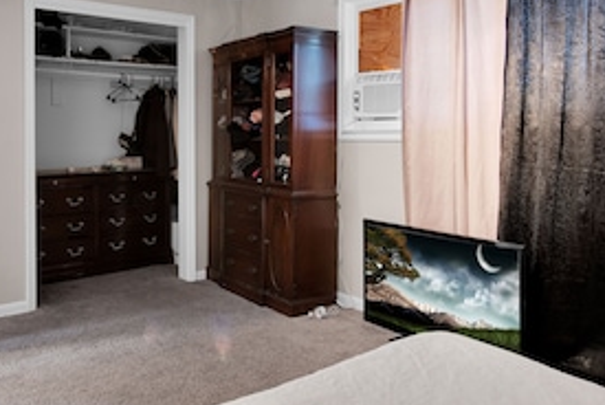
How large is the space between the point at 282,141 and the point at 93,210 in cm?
183

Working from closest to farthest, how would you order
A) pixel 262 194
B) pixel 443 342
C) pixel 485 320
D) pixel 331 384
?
1. pixel 331 384
2. pixel 443 342
3. pixel 485 320
4. pixel 262 194

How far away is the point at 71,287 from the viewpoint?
4.37 meters

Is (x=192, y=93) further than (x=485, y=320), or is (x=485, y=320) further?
(x=192, y=93)

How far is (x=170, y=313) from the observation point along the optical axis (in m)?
3.84

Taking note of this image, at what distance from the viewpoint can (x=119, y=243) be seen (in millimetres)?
4861

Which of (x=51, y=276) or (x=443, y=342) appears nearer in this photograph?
(x=443, y=342)

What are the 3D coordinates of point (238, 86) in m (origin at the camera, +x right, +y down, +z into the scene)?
(-0.53, -0.91, 4.32)

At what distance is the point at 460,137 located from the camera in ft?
10.5

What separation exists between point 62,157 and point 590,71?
417cm

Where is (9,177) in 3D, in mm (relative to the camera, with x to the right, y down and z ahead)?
(-2002, -171, 3584)

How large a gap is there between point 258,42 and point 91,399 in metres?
2.55

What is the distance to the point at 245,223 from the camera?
4.26 m

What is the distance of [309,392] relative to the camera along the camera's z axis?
1.56 meters

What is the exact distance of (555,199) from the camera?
2918 millimetres

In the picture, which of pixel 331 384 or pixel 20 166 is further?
pixel 20 166

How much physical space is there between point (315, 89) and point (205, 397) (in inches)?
82.8

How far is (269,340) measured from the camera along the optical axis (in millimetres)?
3478

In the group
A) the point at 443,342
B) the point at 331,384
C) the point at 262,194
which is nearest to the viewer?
the point at 331,384

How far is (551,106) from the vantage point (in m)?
2.87

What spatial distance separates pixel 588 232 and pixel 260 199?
6.67 feet

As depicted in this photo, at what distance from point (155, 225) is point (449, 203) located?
2808mm

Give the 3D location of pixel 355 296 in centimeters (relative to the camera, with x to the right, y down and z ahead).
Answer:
(31, 61, 407)
